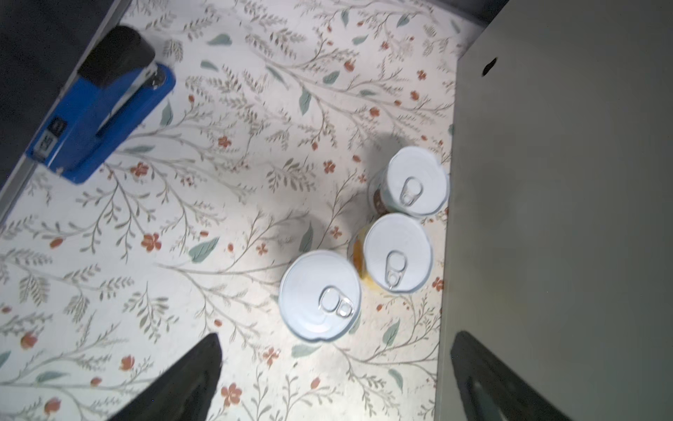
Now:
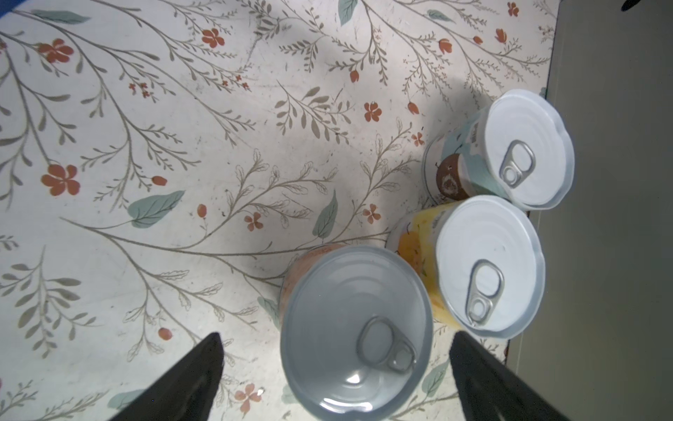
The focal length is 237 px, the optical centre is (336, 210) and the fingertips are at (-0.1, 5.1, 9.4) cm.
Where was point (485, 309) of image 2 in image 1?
[397, 278]
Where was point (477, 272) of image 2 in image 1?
[390, 258]
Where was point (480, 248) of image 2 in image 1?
[391, 244]
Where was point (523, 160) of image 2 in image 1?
[415, 188]
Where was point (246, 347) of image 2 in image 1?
[266, 325]
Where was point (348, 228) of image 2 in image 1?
[321, 244]
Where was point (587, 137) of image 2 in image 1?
[475, 157]
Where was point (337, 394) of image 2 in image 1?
[309, 329]
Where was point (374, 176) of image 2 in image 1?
[335, 208]
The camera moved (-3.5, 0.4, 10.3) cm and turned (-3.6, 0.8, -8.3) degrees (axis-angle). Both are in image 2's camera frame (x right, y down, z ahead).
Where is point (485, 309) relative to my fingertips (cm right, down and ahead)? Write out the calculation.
Same point in image 1: (397, 278)
Lens distortion: small
Corrected for the turn = (397, 278) rotated by (3.6, -0.8, 8.3) degrees = (383, 270)
Parallax in x = 383 - 485 = -102 px
Pixels from centre = 383 - 336 = 47 px
Depth = (focal length × move right - pixels from centre × move ahead) / parallax = (237 × (-3.5) - 47 × 10.3) / (-102) = (-829.5 - 484.1) / (-102) = -1313.6 / (-102) = 12.9 cm
Right of the camera ≈ 8.2 cm
Down from the camera ≈ 5.0 cm
Offset = (right, down, depth) - fingertips = (8.2, 5.0, 12.9) - (-0.1, 5.1, 9.4) = (8.3, -0.1, 3.5) cm
Between the fingers? no
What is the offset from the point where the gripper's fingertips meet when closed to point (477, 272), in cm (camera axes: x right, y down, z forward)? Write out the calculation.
Same point in image 1: (390, 258)
Lens distortion: small
Corrected for the turn = (390, 258) rotated by (3.6, -0.8, 8.3) degrees = (380, 250)
Parallax in x = 380 - 477 = -97 px
Pixels from centre = 380 - 336 = 44 px
Depth = (focal length × move right - pixels from centre × move ahead) / parallax = (237 × (-3.5) - 44 × 10.3) / (-97) = (-829.5 - 453.2) / (-97) = -1282.7 / (-97) = 13.2 cm
Right of the camera ≈ 7.9 cm
Down from the camera ≈ 3.2 cm
Offset = (right, down, depth) - fingertips = (7.9, 3.2, 13.2) - (-0.1, 5.1, 9.4) = (8.0, -1.9, 3.8) cm
Between the fingers? no
